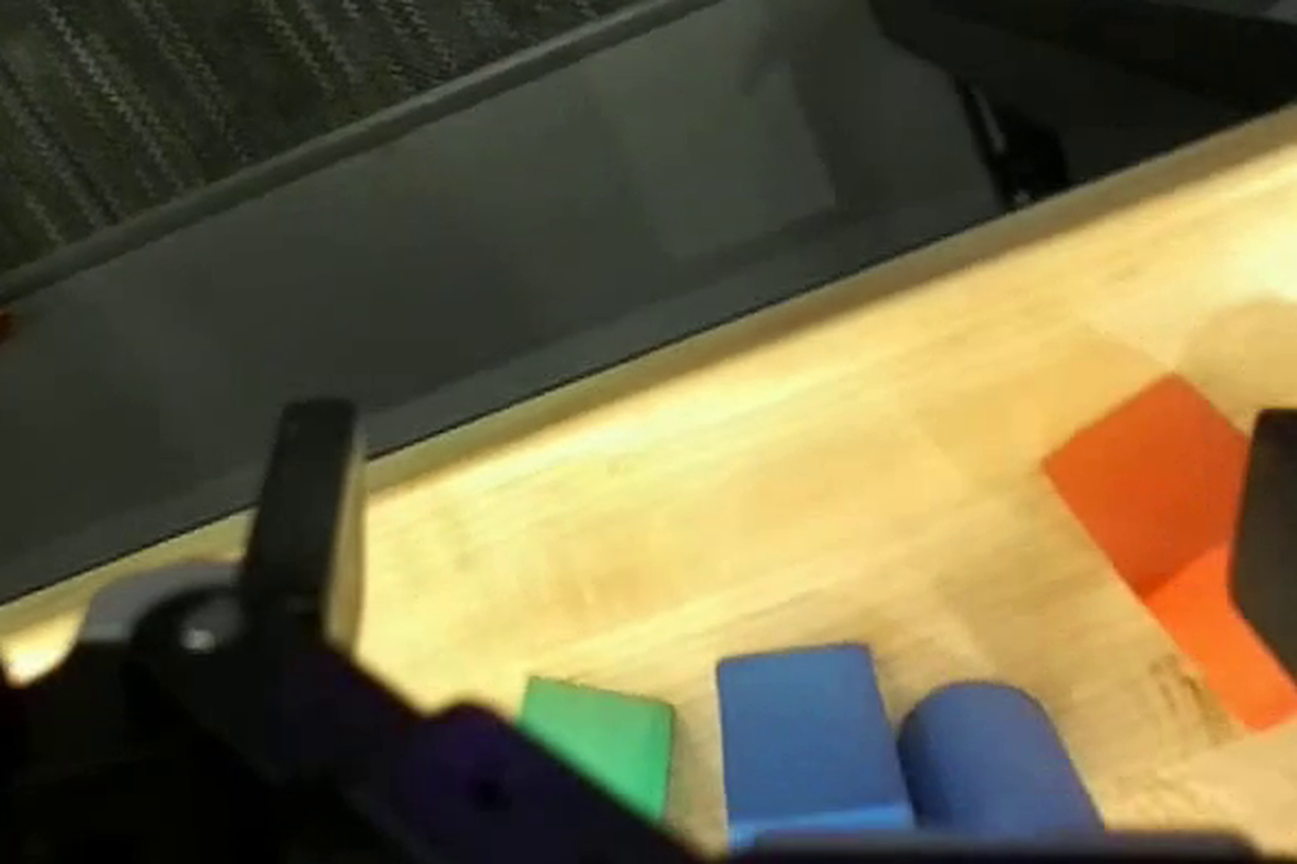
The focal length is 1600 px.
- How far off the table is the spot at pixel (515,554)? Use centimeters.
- 0.0 centimetres
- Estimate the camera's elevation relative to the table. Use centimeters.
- 37.4 centimetres
